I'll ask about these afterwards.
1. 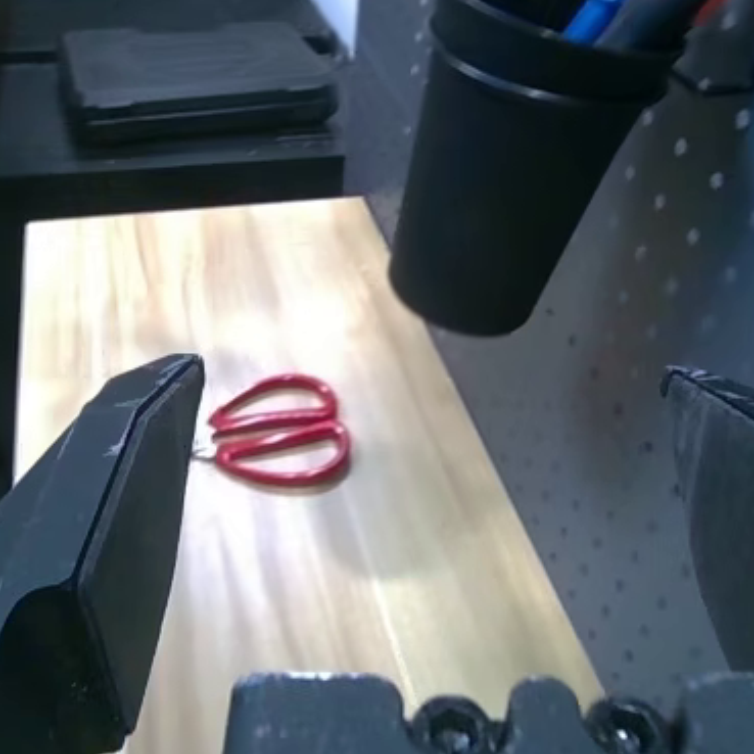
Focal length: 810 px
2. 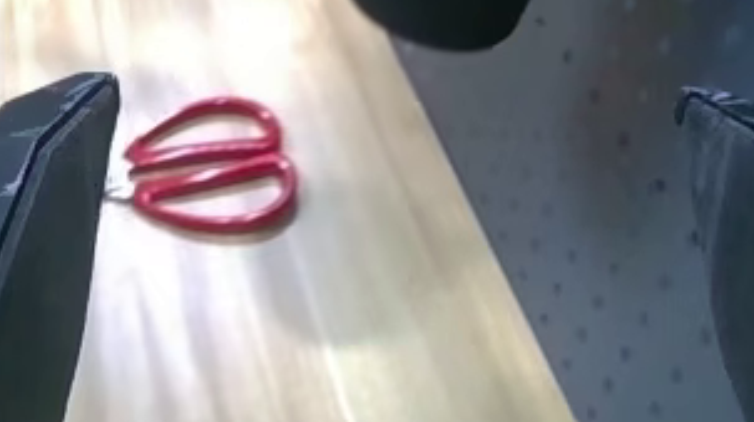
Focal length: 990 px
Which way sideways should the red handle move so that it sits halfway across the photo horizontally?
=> right
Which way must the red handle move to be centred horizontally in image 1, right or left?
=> right
